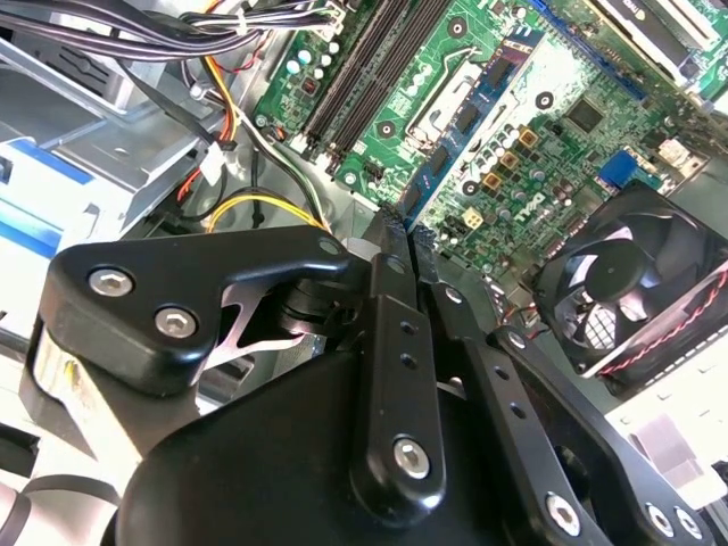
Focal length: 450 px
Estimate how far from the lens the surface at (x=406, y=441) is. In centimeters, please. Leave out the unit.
6.6
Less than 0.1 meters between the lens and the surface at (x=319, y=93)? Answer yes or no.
No
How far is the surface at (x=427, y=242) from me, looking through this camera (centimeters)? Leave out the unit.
15.2
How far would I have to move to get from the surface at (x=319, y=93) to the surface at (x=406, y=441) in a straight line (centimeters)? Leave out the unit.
26.8
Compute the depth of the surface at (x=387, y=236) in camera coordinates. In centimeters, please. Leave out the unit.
14.6
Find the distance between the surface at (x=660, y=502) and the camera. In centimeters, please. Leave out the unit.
8.0
